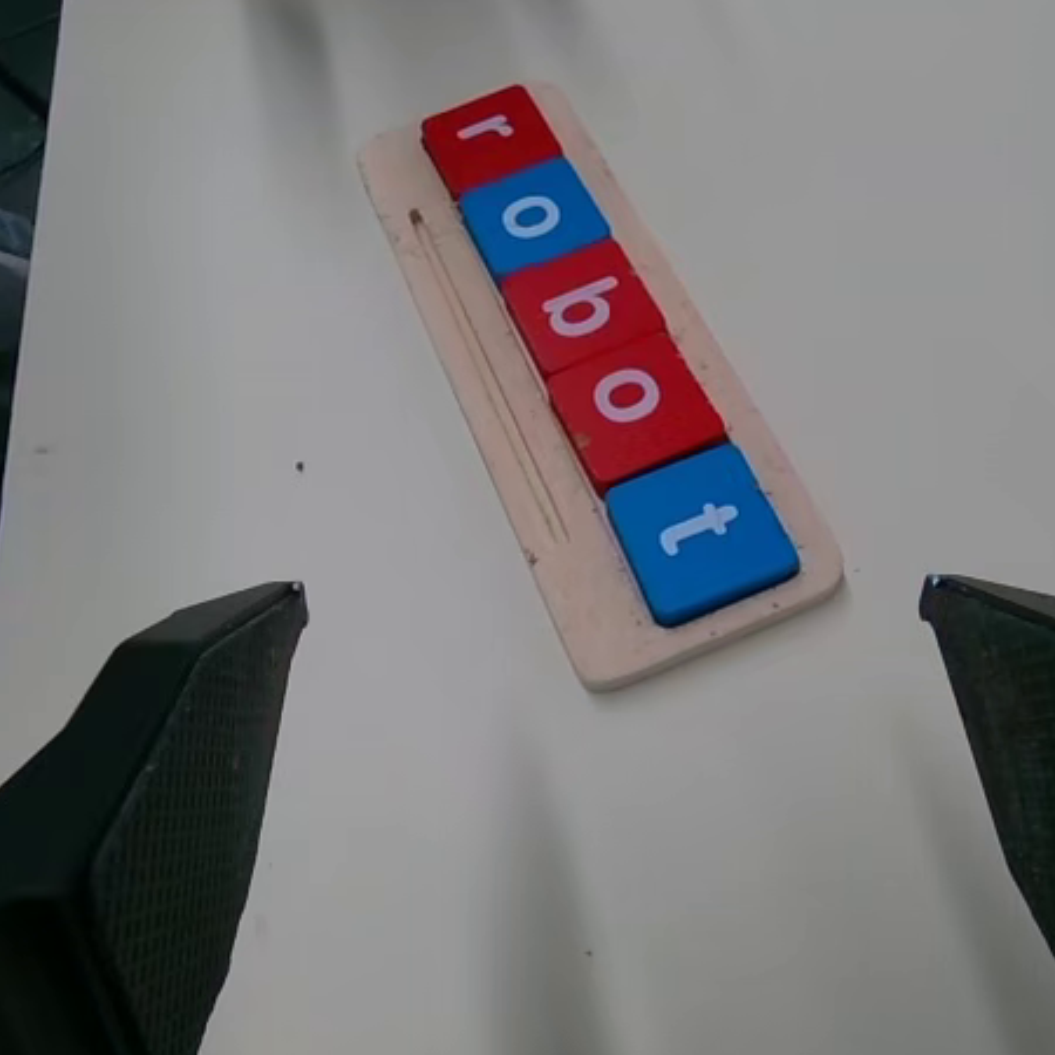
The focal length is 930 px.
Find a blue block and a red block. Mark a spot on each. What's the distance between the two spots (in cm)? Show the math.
Blue block: at (699, 531), depth: about 17.9 cm
Red block: at (631, 406), depth: about 19.4 cm
Difference in the image plane: about 2.8 cm
Depth difference = 19.4 - 17.9 = 1.5 cm
Distance = sqrt(difference in the image plane^2 + depth difference^2) = sqrt(2.8^2 + 1.5^2) = 3.2 cm
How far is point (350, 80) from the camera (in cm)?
27.1
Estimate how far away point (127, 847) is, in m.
0.061
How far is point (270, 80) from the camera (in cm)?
27.9
